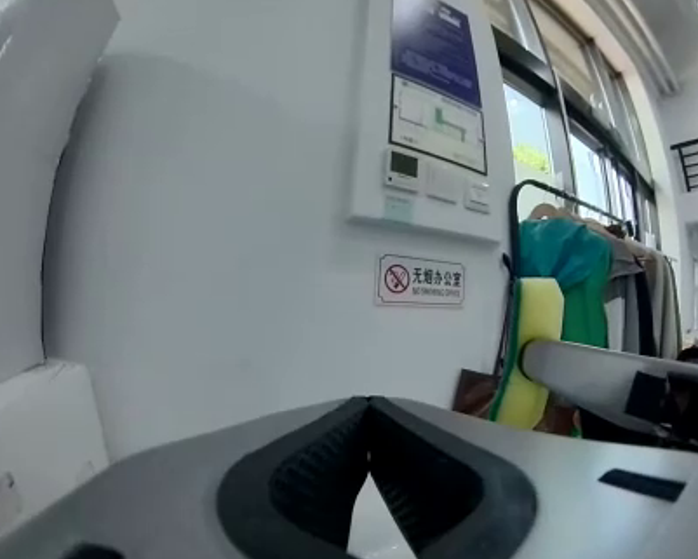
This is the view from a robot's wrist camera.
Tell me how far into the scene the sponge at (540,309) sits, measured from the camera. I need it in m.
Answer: Roughly 0.128 m
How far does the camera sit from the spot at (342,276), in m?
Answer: Roughly 0.544 m
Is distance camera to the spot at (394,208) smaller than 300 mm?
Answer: No
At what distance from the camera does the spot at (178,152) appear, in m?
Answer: Roughly 0.436 m
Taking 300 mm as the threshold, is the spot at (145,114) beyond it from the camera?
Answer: Yes
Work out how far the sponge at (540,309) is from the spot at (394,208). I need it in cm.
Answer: Roughly 43.8 cm
